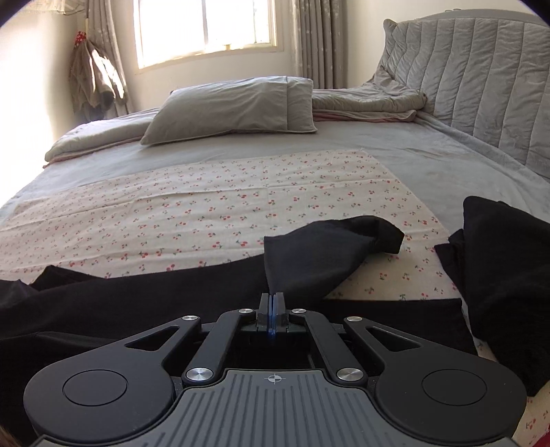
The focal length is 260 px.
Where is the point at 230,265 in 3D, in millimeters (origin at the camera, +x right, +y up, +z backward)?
(-59, -33, -315)

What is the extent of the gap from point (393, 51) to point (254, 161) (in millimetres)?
1262

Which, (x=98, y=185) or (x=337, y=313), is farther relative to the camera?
(x=98, y=185)

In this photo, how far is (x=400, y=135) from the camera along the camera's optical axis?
31.73 inches

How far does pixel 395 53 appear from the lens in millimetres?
1080

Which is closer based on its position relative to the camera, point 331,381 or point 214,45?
point 331,381

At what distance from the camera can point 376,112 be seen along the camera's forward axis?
3.217ft

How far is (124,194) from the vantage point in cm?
52.2

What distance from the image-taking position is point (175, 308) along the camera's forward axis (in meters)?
0.233

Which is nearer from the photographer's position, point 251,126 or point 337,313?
point 337,313

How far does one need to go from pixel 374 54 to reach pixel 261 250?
1.949 m

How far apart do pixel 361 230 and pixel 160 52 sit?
253.4cm

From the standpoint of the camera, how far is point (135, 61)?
1.698 m

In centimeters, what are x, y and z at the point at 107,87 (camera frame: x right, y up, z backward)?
(-146.3, 130.8, -154.8)

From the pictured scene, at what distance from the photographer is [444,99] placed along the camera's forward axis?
0.814 m

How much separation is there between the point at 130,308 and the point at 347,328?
0.235 metres

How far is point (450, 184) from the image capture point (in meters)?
0.502
